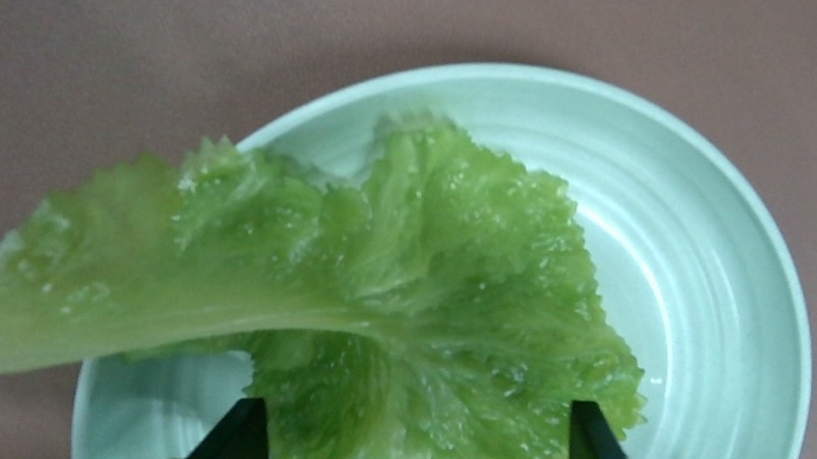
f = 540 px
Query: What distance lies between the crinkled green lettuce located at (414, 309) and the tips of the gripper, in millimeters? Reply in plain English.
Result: The separation between the fingertips and the crinkled green lettuce located at (414, 309) measures 54 mm.
